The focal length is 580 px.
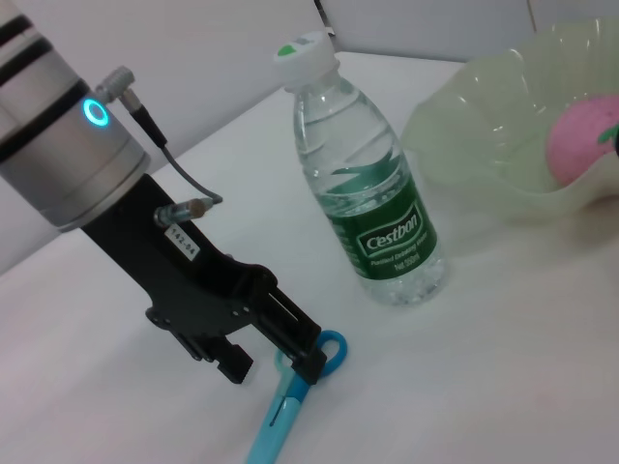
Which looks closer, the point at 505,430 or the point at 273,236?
the point at 505,430

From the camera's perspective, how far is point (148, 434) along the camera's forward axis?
40.1cm

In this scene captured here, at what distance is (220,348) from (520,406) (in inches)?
7.10

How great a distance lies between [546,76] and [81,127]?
0.373m

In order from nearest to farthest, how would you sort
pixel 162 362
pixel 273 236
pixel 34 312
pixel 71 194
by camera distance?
pixel 71 194
pixel 162 362
pixel 273 236
pixel 34 312

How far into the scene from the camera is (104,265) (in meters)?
0.645

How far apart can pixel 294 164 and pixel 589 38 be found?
304 millimetres

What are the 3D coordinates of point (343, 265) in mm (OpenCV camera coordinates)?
(21, 25, 454)

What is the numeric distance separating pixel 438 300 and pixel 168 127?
0.564 m

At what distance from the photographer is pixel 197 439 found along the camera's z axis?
0.376 m

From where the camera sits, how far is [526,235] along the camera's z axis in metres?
0.391

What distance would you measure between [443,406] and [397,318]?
3.06 inches

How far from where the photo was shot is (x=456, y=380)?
32.4 cm

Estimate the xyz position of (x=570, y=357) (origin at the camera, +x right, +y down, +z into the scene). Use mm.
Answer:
(131, 64, 305)

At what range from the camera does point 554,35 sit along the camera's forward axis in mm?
479

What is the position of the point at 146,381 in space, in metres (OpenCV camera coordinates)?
(-0.129, 0.113, 0.449)

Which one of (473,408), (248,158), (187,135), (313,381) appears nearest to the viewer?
(473,408)

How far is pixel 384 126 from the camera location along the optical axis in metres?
0.337

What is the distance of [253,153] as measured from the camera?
2.332ft

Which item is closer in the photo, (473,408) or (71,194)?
(71,194)

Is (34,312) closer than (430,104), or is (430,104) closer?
(430,104)

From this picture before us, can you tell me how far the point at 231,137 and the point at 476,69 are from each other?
385 millimetres

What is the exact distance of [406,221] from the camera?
353 mm
